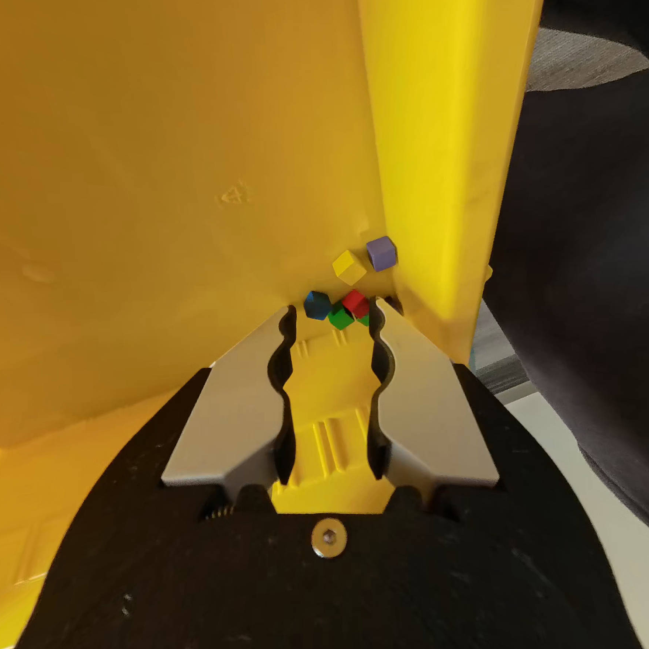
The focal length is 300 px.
- the point at (379,196) depth (from camera): 12.4 cm.
- extra camera distance the point at (620,271) compared to the point at (132,52): 8.3 cm.
- the point at (132,52) / the point at (620,271) distance: 23.8 cm.
- direct distance the point at (622,285)–the point at (190,443): 22.8 cm.
- farther from viewpoint the point at (259,91) vs the point at (190,443): The point at (259,91).
- nearer to lens (the point at (622,285) / the point at (146,264)): The point at (146,264).
- 3D distance between the point at (259,91) and the point at (146,264): 7.5 cm.
